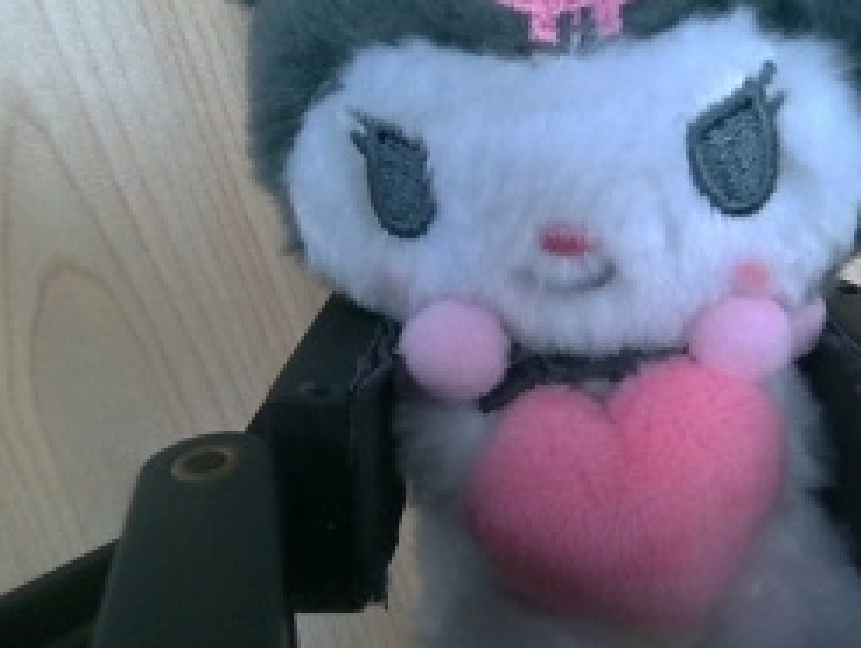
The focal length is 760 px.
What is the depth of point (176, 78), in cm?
13.6
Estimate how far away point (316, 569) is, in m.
0.07
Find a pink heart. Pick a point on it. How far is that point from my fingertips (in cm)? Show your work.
Where the fingertips would meet: pixel (587, 324), depth: about 11.2 cm
Pink heart: pixel (628, 492), depth: about 6.8 cm
Forward = object depth - fingertip depth = 6.8 - 11.2 = -4.4 cm
Right of the fingertips: about 0.0 cm
Down from the fingertips: about 1.3 cm
Straight-line distance = sqrt(forward^2 + right^2 + down^2) = sqrt((-4.4)^2 + 0.0^2 + 1.3^2) = 4.6 cm
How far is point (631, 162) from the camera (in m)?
0.07
